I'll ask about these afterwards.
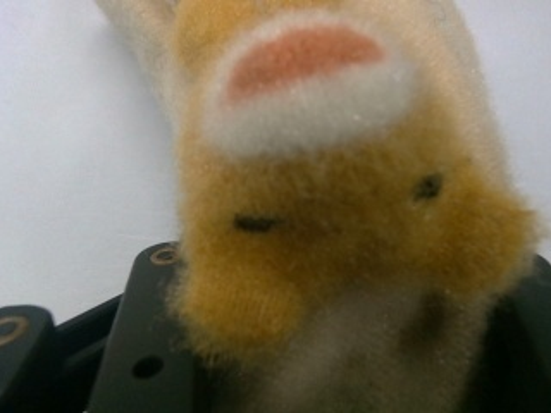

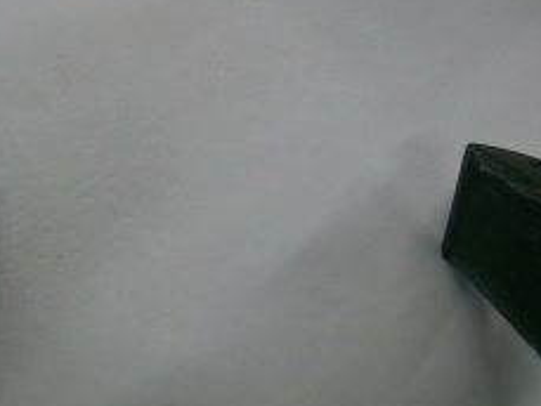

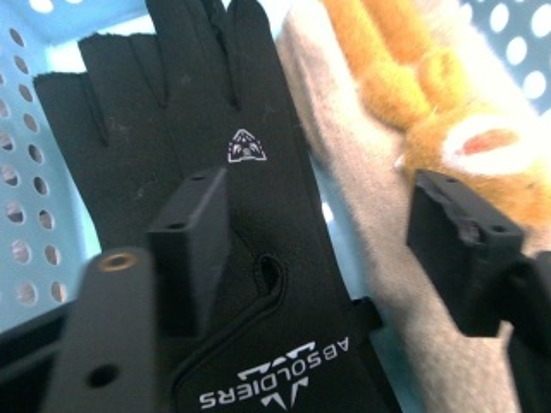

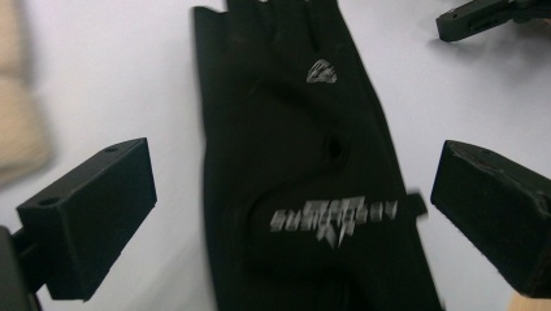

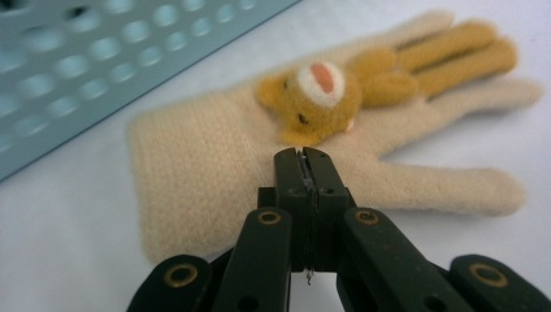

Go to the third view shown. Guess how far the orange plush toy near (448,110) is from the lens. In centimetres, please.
approximately 11.5 centimetres
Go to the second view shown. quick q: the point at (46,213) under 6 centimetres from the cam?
nope
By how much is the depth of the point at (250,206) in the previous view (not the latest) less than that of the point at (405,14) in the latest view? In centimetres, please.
4.1 centimetres
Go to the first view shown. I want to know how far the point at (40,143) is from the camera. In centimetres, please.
approximately 12.0 centimetres
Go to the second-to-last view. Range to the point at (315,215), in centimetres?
approximately 13.2 centimetres
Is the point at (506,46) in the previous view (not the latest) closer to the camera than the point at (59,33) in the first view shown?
nope
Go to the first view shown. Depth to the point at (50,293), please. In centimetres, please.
approximately 11.1 centimetres
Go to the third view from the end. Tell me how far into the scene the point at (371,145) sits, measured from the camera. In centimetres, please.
approximately 12.8 centimetres
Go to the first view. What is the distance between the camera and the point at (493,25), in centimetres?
approximately 12.6 centimetres
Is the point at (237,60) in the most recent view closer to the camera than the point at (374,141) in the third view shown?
nope
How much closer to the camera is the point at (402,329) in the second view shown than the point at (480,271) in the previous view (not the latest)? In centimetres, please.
4.8 centimetres
